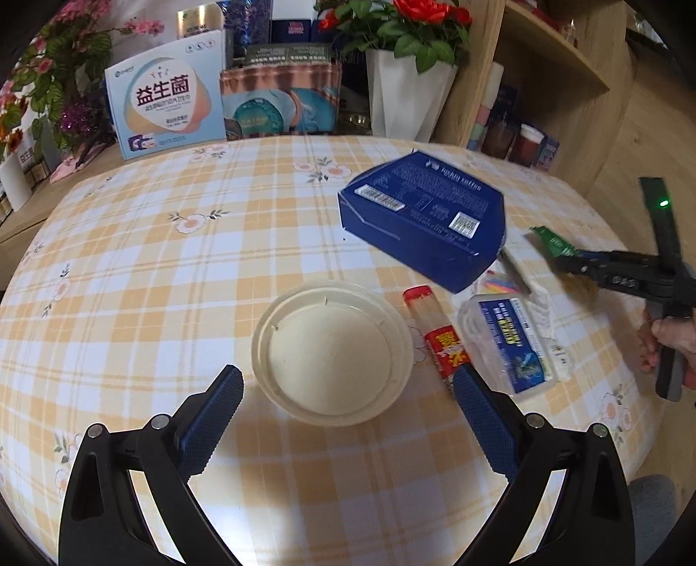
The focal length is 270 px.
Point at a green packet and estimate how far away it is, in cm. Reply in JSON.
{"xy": [559, 248], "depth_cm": 23.2}
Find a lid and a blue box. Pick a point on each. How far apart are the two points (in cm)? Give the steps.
Lid: at (332, 350), depth ≈ 16.2 cm
Blue box: at (419, 209), depth ≈ 20.1 cm
Gap across the image ≈ 12.1 cm
Depth gap = 20.1 - 16.2 = 3.9 cm
Distance = sqrt(gap across the image^2 + depth gap^2) = sqrt(12.1^2 + 3.9^2) = 12.7 cm
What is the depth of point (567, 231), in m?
0.32
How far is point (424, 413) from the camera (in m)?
0.14
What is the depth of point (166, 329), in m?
0.15
